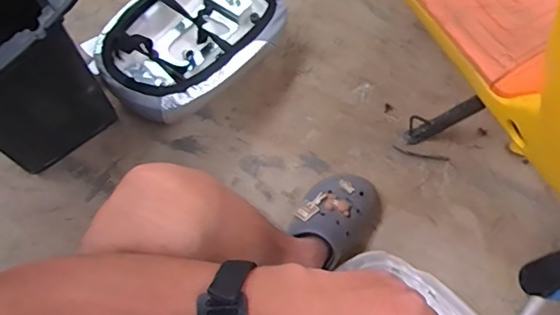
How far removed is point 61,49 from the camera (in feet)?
2.175

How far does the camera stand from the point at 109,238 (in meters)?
0.415

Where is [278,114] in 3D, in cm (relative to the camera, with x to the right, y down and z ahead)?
(-0.2, -8.4, 95.1)

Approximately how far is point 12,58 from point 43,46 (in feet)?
0.129

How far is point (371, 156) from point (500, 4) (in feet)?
1.098

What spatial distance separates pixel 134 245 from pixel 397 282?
214mm

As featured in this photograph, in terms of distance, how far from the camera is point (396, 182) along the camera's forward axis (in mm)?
887

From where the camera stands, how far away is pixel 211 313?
1.215 ft

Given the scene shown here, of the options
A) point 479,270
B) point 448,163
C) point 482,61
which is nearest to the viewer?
point 482,61

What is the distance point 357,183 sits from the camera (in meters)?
0.834

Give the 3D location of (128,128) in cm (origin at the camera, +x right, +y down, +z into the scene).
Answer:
(-28.4, -5.6, 93.8)

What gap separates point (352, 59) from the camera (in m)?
0.981

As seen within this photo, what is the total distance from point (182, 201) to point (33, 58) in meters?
0.353

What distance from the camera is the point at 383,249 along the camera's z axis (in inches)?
32.85

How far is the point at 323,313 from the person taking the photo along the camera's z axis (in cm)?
38.5

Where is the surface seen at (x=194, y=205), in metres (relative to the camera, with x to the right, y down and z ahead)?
(-0.076, 0.042, 0.452)

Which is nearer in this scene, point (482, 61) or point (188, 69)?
point (482, 61)

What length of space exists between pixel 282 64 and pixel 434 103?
30.7 cm

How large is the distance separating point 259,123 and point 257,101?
47 millimetres

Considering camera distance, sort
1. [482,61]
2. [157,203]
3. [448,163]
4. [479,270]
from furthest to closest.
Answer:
[448,163]
[479,270]
[482,61]
[157,203]

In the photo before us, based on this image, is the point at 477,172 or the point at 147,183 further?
the point at 477,172

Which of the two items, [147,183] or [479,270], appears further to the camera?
[479,270]

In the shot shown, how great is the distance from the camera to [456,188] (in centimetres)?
87.2
